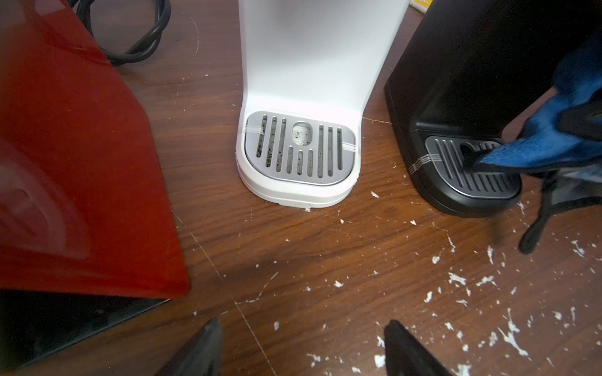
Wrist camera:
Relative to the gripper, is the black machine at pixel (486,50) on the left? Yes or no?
No.
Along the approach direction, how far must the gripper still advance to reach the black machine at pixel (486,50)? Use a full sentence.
For the fingertips to be even with the black machine at pixel (486,50), the arm must advance 13.8 centimeters.
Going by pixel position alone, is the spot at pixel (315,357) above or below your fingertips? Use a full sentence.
In the image, the spot at pixel (315,357) is below the fingertips.
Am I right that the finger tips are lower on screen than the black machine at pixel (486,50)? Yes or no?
Yes.
